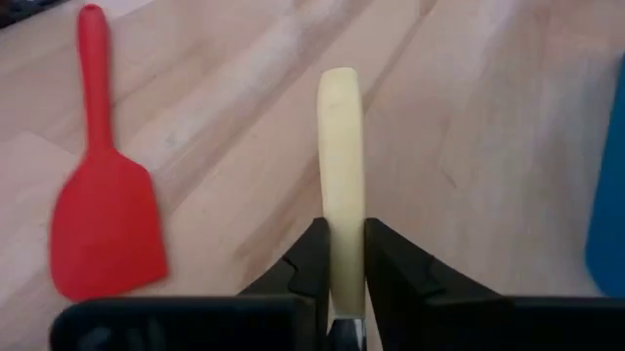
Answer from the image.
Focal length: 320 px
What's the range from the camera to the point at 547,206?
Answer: About 5.8 in.
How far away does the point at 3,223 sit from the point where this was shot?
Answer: About 4.8 in.
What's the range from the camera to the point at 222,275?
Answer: About 4.6 in.
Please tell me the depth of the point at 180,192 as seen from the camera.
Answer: About 5.4 in.
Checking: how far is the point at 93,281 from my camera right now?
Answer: About 4.3 in.
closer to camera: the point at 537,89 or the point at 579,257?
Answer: The point at 579,257.
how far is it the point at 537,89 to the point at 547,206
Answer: About 3.8 in.
